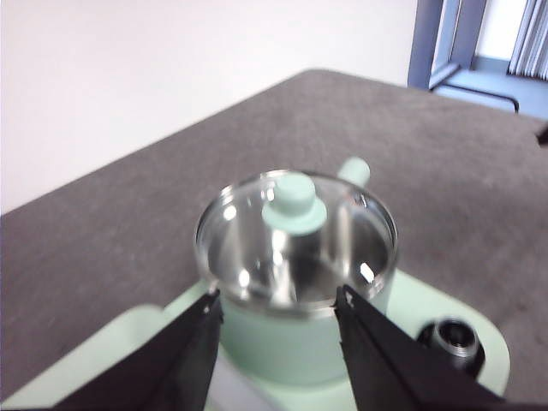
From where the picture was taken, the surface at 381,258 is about 302 mm away.
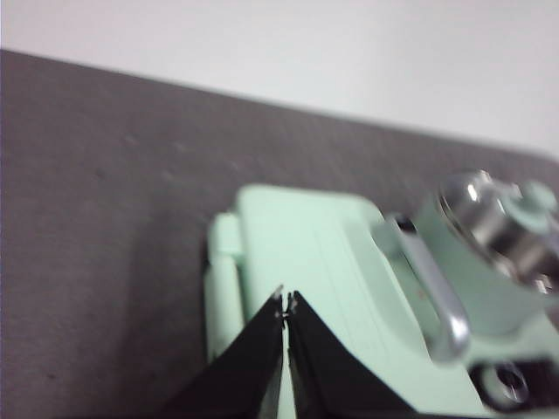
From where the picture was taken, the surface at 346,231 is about 389 mm away.
